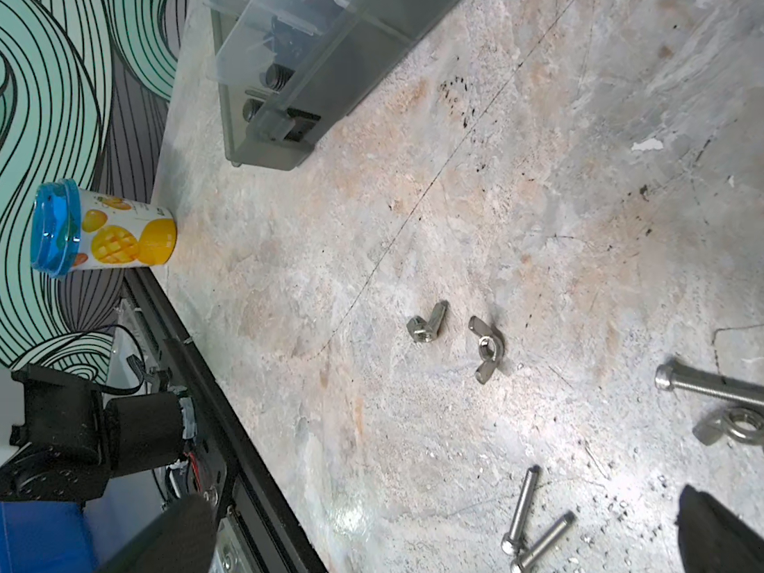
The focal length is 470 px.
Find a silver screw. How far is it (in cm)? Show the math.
Position in the image: (511, 543)
Edges: (509, 554), (540, 468)
Apparent span = √((540 − 509)² + (554 − 468)²) = 91 px
Real span ≈ 3.7 cm
Distance from the camera = focal length × real span / apparent span = 470 × 3.7 / 91 = 19.1 cm
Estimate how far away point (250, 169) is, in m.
0.415
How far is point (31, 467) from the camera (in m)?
0.342
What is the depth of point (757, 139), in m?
0.154
